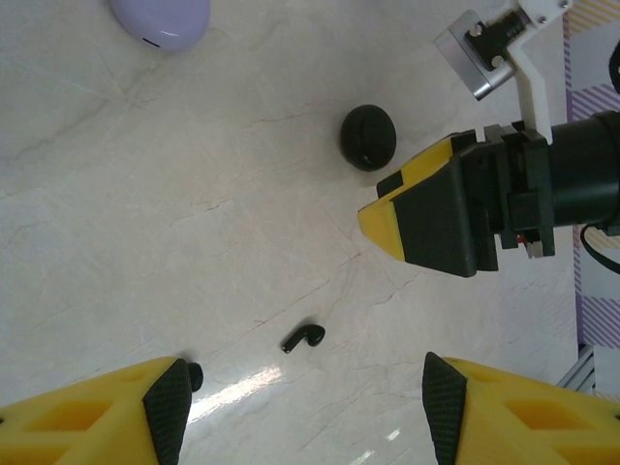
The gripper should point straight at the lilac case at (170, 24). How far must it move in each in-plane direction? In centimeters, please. 6.7 cm left / 8.4 cm up
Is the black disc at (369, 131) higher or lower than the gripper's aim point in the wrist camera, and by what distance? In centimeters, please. 1.7 cm up
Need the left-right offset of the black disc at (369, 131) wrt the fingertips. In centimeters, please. 4.8 cm right
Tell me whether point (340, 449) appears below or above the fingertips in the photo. below
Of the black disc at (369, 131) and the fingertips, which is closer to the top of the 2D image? the black disc at (369, 131)
